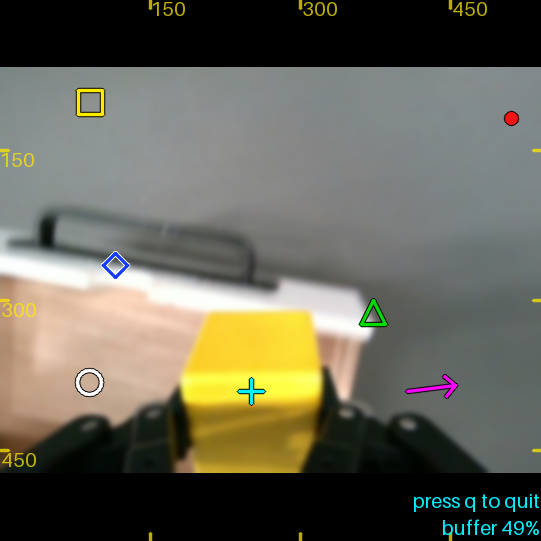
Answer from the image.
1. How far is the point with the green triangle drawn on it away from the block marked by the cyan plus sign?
29.9 cm
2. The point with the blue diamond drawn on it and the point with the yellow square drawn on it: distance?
23.4 cm
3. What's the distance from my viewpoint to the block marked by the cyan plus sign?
11.2 cm
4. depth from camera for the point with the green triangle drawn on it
38.3 cm
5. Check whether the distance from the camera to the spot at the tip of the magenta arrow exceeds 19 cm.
yes
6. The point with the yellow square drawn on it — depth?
35.9 cm
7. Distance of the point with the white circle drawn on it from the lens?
29.9 cm
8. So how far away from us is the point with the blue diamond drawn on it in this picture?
23.6 cm
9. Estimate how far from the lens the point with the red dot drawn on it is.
32.4 cm
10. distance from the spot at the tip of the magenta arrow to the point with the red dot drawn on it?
29.8 cm
